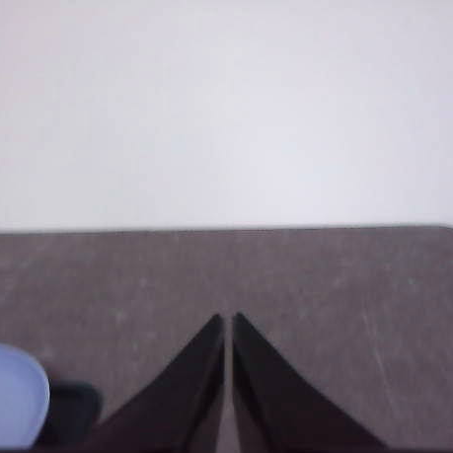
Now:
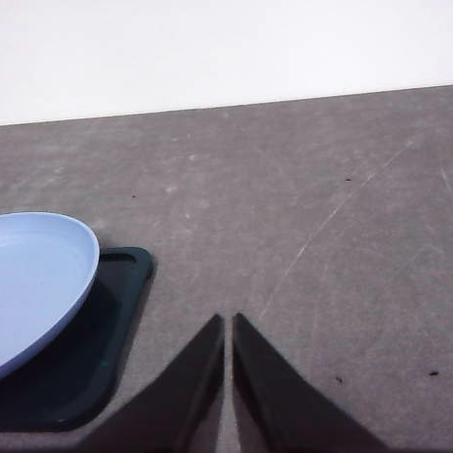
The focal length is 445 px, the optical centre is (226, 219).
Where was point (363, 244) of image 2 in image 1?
hidden
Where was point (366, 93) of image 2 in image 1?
[302, 227]
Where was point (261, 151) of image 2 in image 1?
[207, 281]
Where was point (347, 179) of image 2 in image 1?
[283, 316]
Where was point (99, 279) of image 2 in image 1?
[48, 420]
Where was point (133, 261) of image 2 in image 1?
[80, 399]
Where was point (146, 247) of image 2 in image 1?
[93, 381]
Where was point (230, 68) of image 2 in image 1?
[183, 198]
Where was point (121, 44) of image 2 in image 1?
[85, 170]
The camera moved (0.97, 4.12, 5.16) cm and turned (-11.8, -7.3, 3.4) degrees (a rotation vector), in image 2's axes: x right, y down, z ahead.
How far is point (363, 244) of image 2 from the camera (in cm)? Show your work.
In image 1: hidden, so can't triangulate
Depth by eye ≈ 35.9 cm
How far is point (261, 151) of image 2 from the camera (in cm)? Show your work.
In image 1: (207, 281)
Lens distortion: small
With the camera's turn undone = (207, 281) rotated by (11.8, 7.3, -3.4) degrees = (265, 188)
Disparity in y = 188 − 151 = 37 px
Pixels from centre = 188 − 219 = -31 px
Depth = (focal length × move down − pixels from centre × move ahead) ÷ disparity = (445 × 4.12 − (-31) × 5.16) ÷ 37 = (1833.4 − (-159.96)) ÷ 37 = 1993.36 ÷ 37 = 53.9 cm
